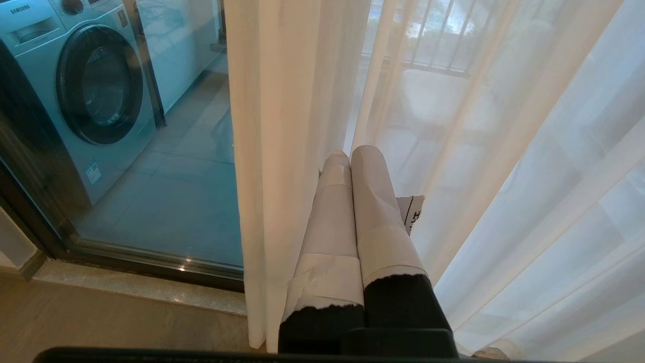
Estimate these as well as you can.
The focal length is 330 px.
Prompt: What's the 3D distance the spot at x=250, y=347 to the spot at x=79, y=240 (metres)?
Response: about 0.747 metres

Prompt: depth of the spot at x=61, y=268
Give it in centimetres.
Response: about 116.7 centimetres

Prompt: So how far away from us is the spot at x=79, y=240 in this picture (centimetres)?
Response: about 118.0 centimetres

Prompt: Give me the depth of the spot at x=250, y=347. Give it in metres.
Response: about 1.046 metres

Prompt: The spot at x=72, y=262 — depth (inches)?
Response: about 47.1 inches

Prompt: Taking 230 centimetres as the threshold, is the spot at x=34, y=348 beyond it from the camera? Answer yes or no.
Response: no

